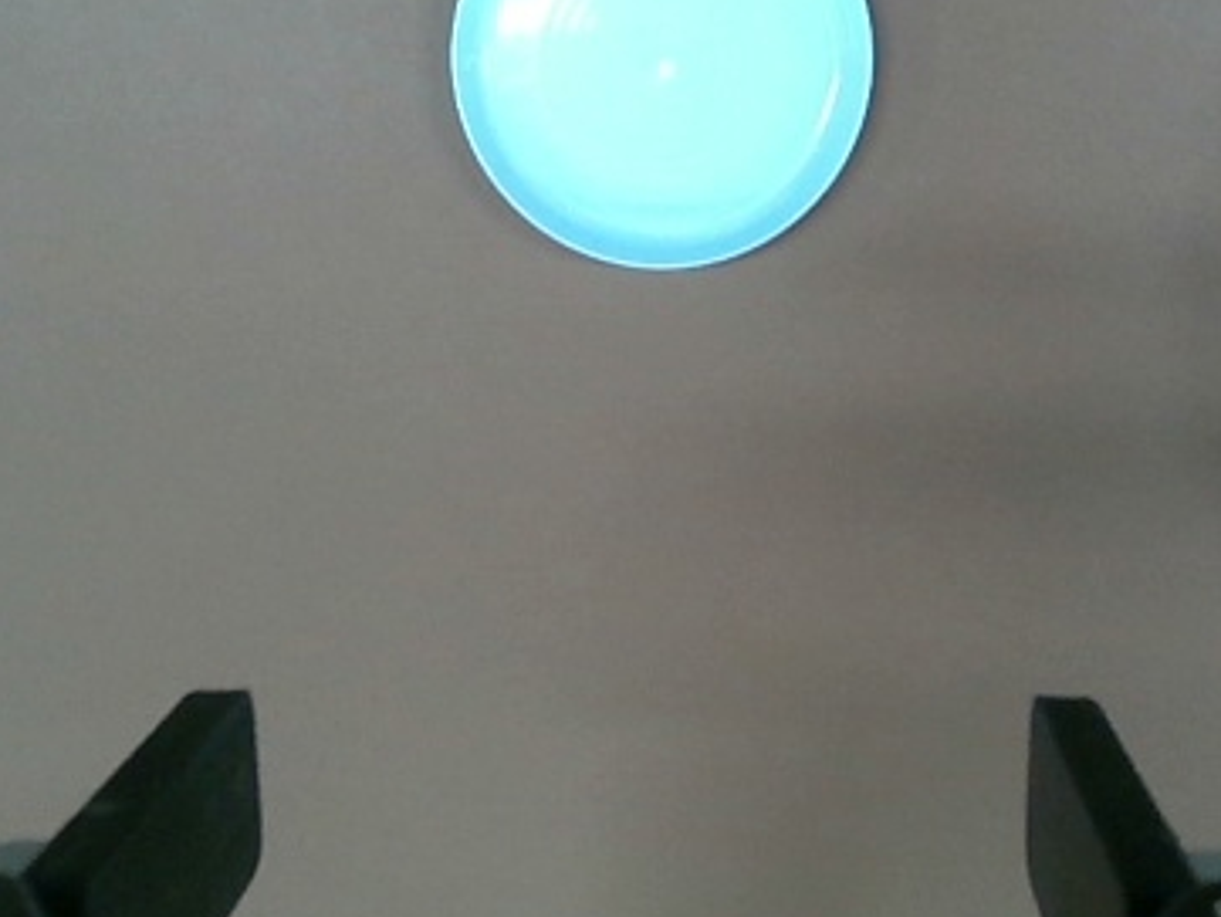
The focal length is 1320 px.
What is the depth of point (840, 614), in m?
0.633
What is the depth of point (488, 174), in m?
0.583
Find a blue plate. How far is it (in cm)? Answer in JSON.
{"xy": [664, 59], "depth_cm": 58.7}
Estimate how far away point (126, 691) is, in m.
0.628
